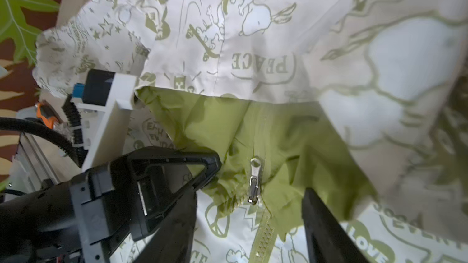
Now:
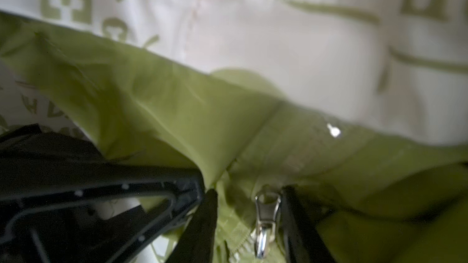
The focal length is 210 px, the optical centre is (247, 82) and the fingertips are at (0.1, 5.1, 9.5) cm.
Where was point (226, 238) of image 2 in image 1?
[235, 194]
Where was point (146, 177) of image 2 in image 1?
[193, 155]
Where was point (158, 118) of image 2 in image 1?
[197, 129]
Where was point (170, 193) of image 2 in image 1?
[204, 164]
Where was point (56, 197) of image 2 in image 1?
[160, 160]
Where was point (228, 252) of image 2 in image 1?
[235, 200]
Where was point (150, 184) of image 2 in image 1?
[195, 158]
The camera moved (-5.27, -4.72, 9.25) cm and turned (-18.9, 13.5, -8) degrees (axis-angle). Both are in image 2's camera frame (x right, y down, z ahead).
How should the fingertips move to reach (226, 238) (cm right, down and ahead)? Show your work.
Match in image 1: (235, 194)
Lens distortion: small
With the camera's turn undone = (235, 194) rotated by (18.9, -13.5, 8) degrees = (177, 113)
Disparity in y = 113 − 238 = -125 px
Pixels from centre = 113 − 82 = 31 px
Depth = (focal length × move down − pixels from centre × move ahead) / disparity = (210 × (-4.72) − 31 × 9.25) / (-125) = (-991.2 − 286.75) / (-125) = -1277.95 / (-125) = 10.2 cm
Right of the camera ≈ -1.0 cm
Down from the camera ≈ 7.1 cm
Offset = (right, down, depth) − fingertips = (-1.0, 7.1, 10.2) − (0.1, 5.1, 9.5) = (-1.1, 2.0, 0.7) cm
Would closing now pinch that exact spot? no
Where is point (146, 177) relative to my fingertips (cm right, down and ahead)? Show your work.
Match in image 1: (193, 155)
Lens distortion: small
With the camera's turn undone = (193, 155) rotated by (18.9, -13.5, 8) degrees = (135, 74)
Disparity in y = 74 − 177 = -103 px
Pixels from centre = 74 − 82 = -8 px
Depth = (focal length × move down − pixels from centre × move ahead) / disparity = (210 × (-4.72) − (-8) × 9.25) / (-103) = (-991.2 − (-74)) / (-103) = -917.2 / (-103) = 8.9 cm
Right of the camera ≈ -4.3 cm
Down from the camera ≈ 3.8 cm
Offset = (right, down, depth) − fingertips = (-4.3, 3.8, 8.9) − (0.1, 5.1, 9.5) = (-4.4, -1.3, -0.6) cm
Would closing now pinch that exact spot? maybe
